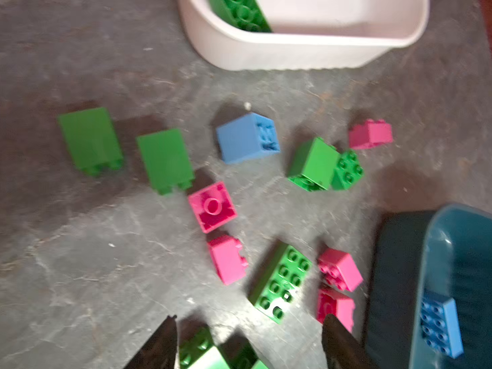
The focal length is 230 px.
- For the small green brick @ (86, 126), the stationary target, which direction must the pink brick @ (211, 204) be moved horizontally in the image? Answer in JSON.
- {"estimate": "left"}
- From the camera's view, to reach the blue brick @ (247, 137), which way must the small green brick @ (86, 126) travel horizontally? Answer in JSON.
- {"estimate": "right"}
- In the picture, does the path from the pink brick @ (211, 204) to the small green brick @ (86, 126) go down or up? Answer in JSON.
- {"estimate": "up"}
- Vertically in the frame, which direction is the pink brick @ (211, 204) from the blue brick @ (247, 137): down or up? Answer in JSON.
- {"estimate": "down"}
